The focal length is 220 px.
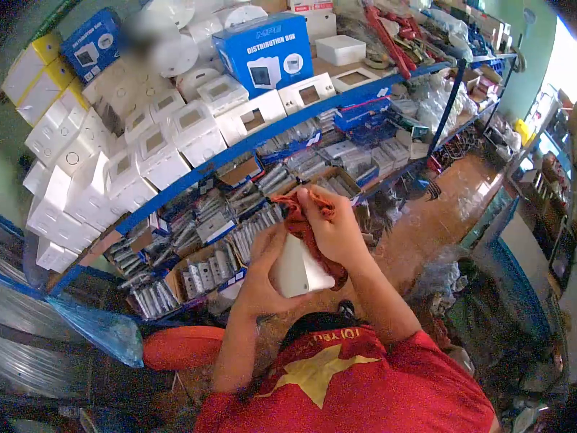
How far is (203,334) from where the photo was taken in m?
0.693

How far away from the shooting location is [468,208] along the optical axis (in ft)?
4.948

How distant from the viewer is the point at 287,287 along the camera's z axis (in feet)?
0.983

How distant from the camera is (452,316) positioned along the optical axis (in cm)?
83.3

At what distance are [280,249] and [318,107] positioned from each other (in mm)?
290

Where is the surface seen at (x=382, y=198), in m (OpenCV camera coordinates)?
(0.619, -0.114, 1.367)

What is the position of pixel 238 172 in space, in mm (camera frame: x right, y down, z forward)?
(-186, -165, 804)

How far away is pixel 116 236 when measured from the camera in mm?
677

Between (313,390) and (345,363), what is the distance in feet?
0.290

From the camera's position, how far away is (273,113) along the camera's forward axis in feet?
1.207

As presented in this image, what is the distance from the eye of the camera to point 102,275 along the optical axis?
640 mm

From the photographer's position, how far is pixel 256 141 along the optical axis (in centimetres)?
38.2

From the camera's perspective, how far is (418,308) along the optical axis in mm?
939

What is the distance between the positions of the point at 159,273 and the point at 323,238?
777 mm

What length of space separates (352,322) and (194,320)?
22.04 inches

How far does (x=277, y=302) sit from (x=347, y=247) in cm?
12.3

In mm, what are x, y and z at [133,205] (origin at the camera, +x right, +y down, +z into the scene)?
(-272, -20, 323)
